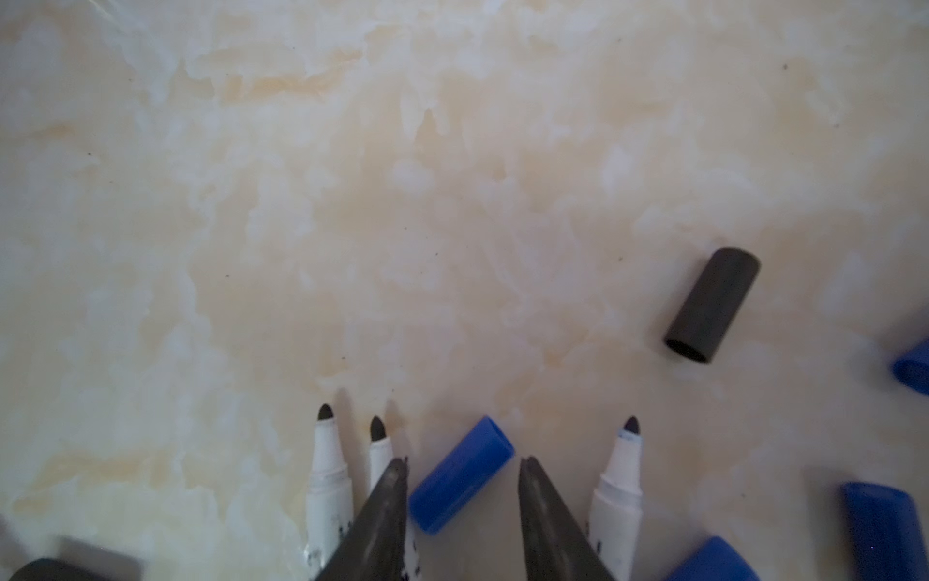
In the real world, the longest dimension of the blue cap near x=482, y=452 is about 3.6 cm.
For the blue cap near x=482, y=452, the width is 1.4 cm.
The estimated depth of the black cap near x=698, y=329 from the camera is 10.0 cm.
In the real scene, the blue cap near x=482, y=452 and the black cap near x=698, y=329 are separated by 7.5 cm, point to point.
